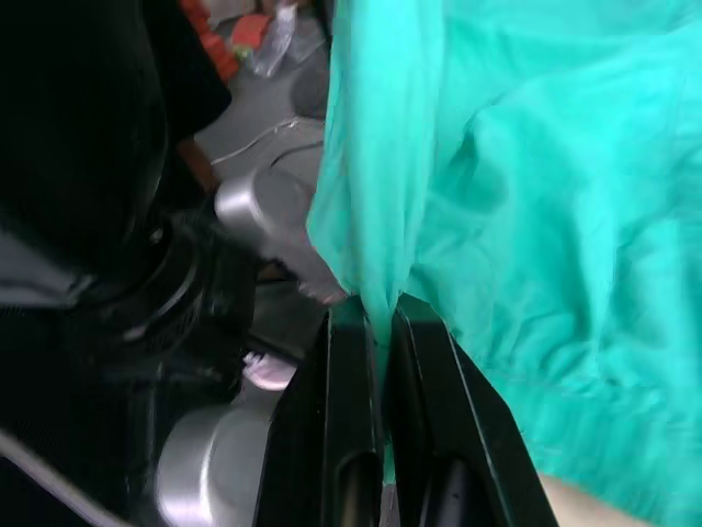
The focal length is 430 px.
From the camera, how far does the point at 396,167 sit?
3.54 inches

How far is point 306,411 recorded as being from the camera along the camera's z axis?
0.209 ft

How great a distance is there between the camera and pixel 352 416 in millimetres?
61

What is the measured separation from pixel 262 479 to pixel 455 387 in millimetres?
31

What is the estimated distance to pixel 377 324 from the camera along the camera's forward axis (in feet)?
0.266

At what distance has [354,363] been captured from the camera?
0.069m

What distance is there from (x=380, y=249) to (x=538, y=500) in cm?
4.8

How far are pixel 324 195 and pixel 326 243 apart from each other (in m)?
0.012

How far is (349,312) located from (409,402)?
0.020m

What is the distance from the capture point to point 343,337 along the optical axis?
0.073m

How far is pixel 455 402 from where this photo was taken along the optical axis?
0.064 m

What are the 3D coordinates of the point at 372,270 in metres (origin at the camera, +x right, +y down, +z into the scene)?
(0.005, 0.001, 0.084)

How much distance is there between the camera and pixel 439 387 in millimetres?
66

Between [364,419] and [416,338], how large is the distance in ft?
0.061

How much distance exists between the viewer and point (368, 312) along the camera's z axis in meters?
0.081

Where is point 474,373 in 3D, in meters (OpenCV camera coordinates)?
(0.021, 0.018, 0.070)

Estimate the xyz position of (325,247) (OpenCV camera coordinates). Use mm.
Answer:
(-5, -4, 102)
